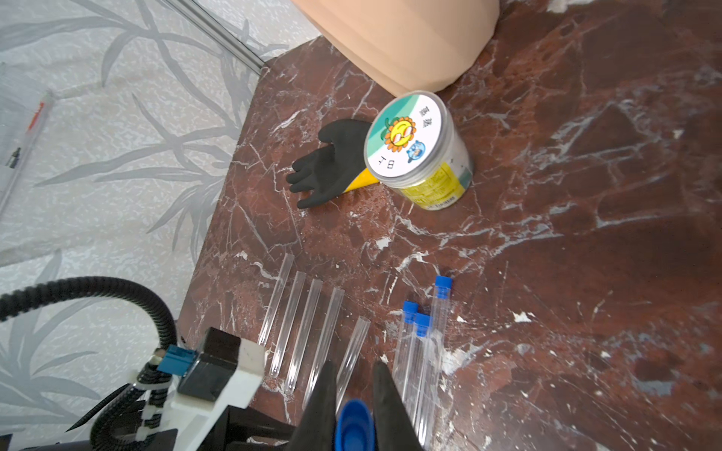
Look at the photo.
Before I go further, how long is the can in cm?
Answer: About 11.4 centimeters.
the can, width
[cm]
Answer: About 8.1 centimeters.
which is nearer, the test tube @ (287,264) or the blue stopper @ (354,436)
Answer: The blue stopper.
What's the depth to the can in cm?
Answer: About 21.4 centimeters.
